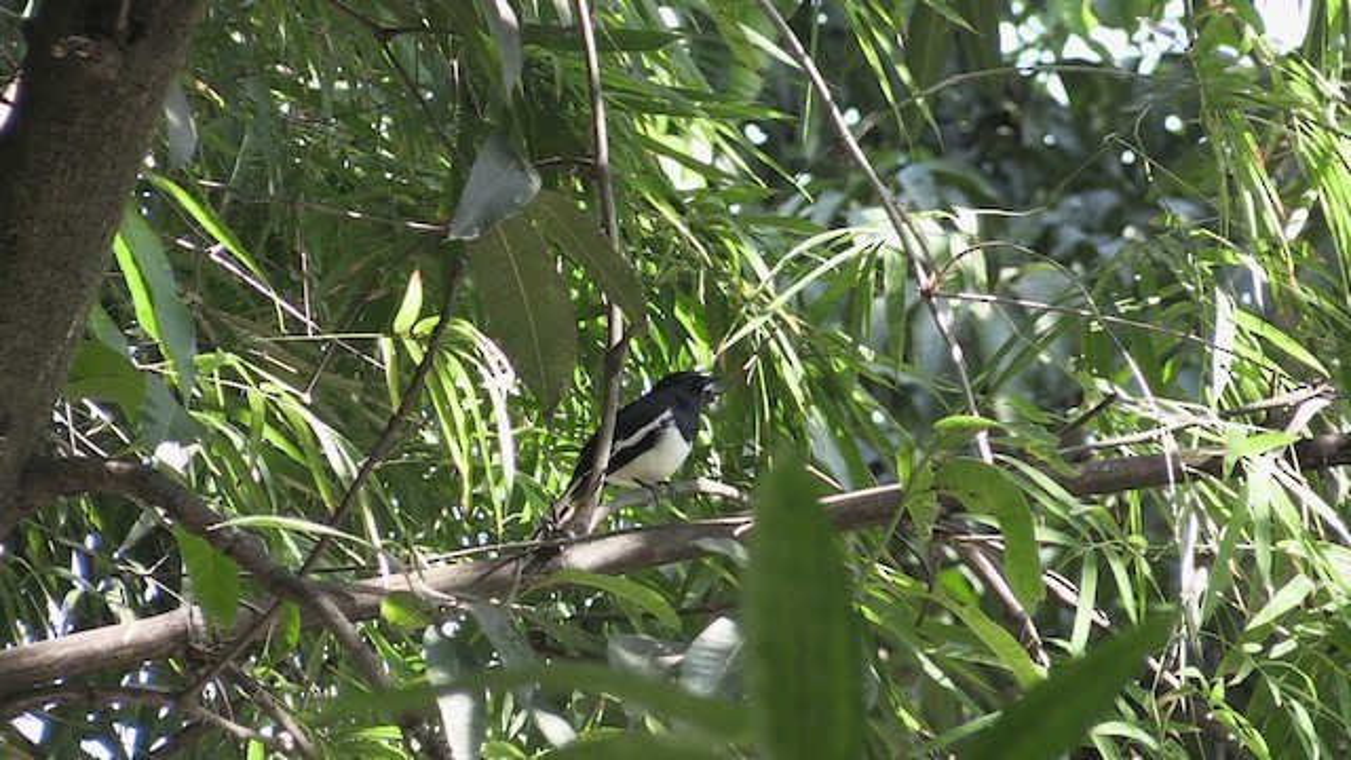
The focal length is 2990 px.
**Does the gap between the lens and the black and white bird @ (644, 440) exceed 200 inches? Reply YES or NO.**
NO

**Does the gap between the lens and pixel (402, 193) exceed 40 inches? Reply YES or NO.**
YES

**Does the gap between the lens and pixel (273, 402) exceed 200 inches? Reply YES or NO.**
NO

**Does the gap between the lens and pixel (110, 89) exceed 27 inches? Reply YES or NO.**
YES

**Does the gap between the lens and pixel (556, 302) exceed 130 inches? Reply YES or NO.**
NO

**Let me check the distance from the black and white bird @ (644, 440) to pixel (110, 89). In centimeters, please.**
132.3

